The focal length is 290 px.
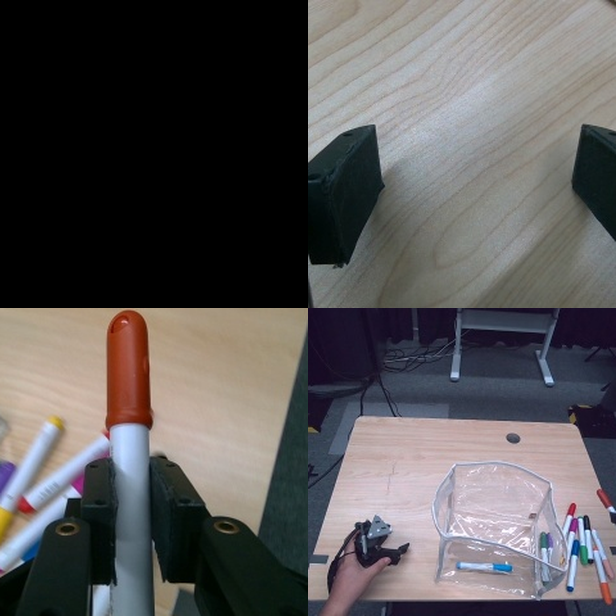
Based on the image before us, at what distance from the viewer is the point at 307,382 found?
3.602 ft

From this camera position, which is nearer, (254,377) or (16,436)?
(16,436)

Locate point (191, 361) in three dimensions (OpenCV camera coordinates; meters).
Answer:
(0.034, -0.096, 0.282)

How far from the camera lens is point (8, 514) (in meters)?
0.211

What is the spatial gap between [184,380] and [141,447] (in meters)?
0.185

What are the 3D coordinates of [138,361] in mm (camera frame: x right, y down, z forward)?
(-7, -41, 117)

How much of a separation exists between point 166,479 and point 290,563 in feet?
3.021

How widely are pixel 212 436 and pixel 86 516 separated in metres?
0.196

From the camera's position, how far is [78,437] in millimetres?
249

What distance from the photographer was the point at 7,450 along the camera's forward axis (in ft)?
0.795

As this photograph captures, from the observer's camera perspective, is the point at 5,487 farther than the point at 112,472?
Yes

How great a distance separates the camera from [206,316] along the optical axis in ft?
0.993

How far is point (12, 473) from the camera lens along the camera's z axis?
22.3 cm

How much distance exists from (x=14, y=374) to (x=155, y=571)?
0.228 metres

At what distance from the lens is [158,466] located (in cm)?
10.4

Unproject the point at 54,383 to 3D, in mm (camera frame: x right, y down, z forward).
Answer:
(-96, -76, 268)

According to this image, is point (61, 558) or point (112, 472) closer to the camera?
point (61, 558)

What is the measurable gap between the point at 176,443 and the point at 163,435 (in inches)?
0.52

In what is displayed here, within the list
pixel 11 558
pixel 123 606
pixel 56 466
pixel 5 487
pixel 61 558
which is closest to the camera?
pixel 61 558

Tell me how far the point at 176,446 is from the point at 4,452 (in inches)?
6.00

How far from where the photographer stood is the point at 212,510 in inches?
9.18

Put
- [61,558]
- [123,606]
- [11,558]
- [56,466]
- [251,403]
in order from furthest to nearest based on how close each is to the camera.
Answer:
1. [251,403]
2. [56,466]
3. [11,558]
4. [123,606]
5. [61,558]

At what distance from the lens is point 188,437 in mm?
254
